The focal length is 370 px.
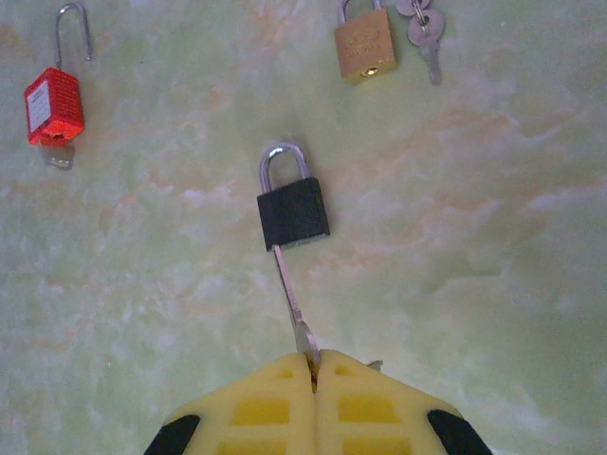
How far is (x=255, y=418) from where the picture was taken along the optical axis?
7.4cm

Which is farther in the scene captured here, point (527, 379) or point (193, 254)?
point (193, 254)

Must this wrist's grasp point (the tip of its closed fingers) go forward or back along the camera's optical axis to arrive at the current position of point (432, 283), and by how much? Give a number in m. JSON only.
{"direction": "forward", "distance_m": 0.059}

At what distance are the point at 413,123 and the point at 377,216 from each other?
43 mm

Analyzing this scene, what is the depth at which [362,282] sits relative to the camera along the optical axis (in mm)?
166

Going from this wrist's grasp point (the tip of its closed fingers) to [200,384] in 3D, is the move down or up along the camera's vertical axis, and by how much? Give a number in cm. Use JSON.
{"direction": "down", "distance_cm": 5.2}

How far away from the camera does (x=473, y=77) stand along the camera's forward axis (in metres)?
0.148

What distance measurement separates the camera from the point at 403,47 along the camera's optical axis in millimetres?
162

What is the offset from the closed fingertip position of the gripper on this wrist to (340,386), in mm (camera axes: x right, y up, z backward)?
(5, 5, 19)

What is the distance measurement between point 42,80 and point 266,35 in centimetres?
18.4

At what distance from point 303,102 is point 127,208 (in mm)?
142

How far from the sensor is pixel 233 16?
0.687 ft

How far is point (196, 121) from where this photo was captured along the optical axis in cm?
21.9

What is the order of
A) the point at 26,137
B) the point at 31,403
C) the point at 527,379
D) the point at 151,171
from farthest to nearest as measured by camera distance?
the point at 26,137 → the point at 31,403 → the point at 151,171 → the point at 527,379

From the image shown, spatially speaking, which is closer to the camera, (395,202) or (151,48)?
(395,202)

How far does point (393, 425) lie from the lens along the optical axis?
0.199ft

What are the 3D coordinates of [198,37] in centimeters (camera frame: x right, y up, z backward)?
(-6.5, 11.5, -22.2)

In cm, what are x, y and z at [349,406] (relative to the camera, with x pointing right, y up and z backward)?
(0.8, -3.5, -7.2)

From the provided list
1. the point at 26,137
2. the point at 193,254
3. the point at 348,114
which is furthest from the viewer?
the point at 26,137

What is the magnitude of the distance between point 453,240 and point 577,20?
9.0 centimetres

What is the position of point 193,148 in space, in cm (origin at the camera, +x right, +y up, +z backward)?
(-6.7, 4.7, -21.9)

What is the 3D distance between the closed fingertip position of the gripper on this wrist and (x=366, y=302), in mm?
76

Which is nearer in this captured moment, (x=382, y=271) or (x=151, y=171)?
(x=382, y=271)

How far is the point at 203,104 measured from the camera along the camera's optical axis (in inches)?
8.54

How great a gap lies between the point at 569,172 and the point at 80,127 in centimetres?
29.9

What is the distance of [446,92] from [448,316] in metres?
0.092

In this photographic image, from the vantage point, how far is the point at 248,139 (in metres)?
0.200
